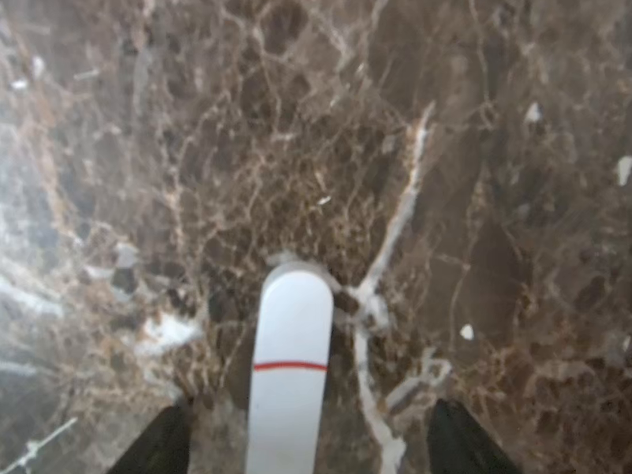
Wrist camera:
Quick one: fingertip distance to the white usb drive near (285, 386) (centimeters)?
1.4 cm from the fingertips.
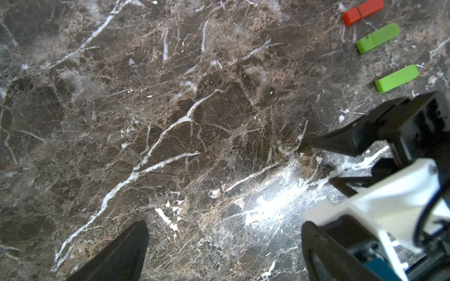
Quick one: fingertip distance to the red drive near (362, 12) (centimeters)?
31.5 cm from the fingertips.
